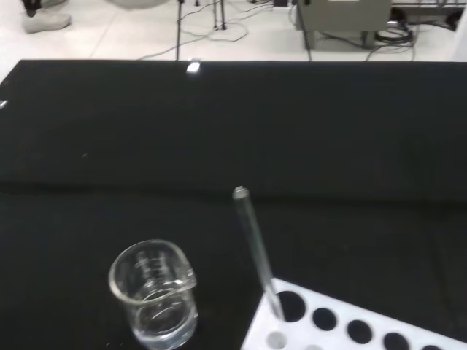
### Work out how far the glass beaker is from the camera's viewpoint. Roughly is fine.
46 centimetres

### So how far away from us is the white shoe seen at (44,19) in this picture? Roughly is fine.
248 centimetres

